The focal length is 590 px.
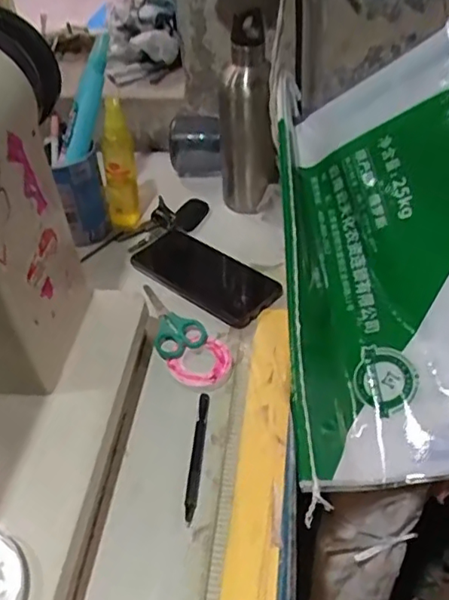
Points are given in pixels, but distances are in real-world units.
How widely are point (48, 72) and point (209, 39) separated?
352 mm

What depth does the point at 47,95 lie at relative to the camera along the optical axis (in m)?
0.487

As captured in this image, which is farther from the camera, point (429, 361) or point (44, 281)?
point (429, 361)

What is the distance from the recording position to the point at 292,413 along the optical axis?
538 millimetres

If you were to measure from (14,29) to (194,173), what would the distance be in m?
0.369

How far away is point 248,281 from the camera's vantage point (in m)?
0.825

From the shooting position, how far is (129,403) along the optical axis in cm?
55.5

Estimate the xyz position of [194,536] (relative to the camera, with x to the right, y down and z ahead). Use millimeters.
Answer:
(-23, 185, 454)

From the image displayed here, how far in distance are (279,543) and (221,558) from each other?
1.79 inches

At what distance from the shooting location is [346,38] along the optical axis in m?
0.757

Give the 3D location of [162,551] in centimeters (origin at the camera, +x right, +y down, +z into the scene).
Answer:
(-4.8, 19.4, 44.9)

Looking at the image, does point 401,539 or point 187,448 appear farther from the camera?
point 401,539

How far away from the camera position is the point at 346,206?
2.259ft

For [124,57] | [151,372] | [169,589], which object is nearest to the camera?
[169,589]

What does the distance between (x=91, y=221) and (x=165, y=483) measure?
355 millimetres

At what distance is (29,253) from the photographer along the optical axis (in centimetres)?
45.3

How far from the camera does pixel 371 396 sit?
2.035ft

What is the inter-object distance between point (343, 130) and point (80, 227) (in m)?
0.367

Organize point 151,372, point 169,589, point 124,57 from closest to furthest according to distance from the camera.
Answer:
point 169,589 → point 151,372 → point 124,57

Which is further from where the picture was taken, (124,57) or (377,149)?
(124,57)

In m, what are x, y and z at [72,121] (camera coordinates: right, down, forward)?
(-0.171, -0.201, 0.676)

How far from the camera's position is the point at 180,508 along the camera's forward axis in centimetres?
46.8

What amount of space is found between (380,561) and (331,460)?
0.199m
